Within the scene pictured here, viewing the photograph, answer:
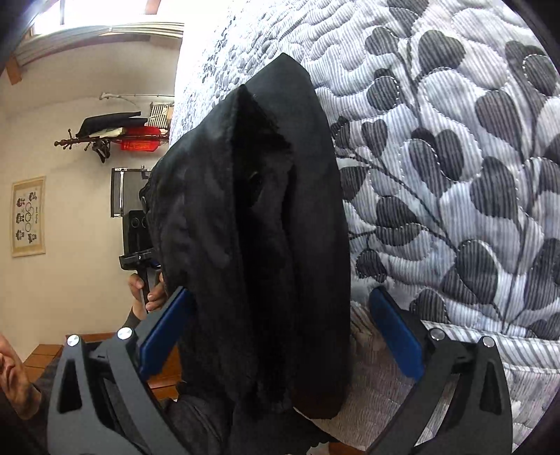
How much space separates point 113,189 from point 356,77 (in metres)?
1.95

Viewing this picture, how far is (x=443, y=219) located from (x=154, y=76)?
2896mm

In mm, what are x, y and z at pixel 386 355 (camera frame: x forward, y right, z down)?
(93, 58, 69)

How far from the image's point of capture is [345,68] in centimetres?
8.2

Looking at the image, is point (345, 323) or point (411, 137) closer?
point (411, 137)

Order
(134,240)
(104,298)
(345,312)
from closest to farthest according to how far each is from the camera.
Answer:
(345,312) < (134,240) < (104,298)

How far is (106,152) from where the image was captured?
1651 millimetres

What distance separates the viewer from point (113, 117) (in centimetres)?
137.4

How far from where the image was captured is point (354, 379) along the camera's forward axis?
0.371 feet

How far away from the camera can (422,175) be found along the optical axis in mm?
65

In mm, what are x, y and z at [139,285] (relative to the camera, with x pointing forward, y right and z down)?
(319, -257, 101)

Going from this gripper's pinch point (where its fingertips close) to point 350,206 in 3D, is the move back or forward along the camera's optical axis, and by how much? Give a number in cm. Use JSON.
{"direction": "back", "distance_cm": 2.8}

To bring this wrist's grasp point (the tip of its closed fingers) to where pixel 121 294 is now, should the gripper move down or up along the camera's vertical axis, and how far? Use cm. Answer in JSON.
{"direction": "down", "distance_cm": 66.0}

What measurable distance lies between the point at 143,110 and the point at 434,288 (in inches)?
115.93

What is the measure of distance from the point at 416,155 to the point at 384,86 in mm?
33

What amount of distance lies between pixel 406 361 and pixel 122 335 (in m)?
0.11

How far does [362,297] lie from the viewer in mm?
107

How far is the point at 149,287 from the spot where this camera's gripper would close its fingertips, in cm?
33.6

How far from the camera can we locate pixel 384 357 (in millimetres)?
95

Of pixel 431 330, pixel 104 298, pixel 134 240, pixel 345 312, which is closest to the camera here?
pixel 431 330

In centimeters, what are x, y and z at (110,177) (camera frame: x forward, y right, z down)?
(178.4, -189.7, -58.1)

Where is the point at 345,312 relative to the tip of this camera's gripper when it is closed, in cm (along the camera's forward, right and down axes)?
(-3.6, 3.0, 0.3)

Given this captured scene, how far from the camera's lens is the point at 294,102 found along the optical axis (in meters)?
0.08

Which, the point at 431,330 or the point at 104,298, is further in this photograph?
the point at 104,298

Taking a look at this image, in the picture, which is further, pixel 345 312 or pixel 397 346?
pixel 345 312

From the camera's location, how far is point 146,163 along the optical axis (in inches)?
81.67

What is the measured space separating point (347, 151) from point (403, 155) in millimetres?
31
